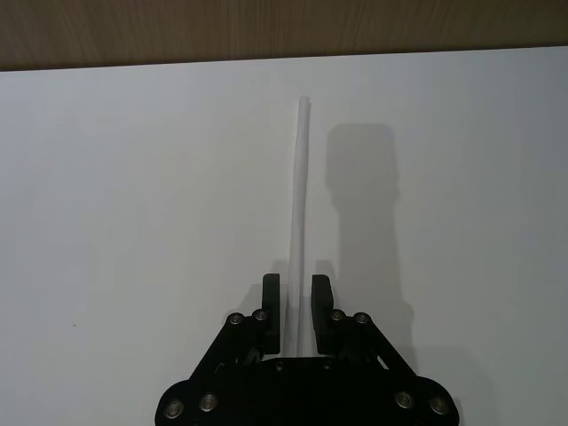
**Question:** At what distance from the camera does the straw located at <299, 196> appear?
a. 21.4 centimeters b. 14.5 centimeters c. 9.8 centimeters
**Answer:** a

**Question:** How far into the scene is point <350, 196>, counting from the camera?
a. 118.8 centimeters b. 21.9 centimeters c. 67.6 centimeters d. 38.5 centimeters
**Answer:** b

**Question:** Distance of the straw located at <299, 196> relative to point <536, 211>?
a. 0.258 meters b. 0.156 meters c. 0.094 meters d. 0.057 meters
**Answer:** b

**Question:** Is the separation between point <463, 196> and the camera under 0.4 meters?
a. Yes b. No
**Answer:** a

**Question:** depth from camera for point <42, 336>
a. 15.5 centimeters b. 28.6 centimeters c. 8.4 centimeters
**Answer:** a

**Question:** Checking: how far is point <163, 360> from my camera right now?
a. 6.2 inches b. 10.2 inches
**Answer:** a

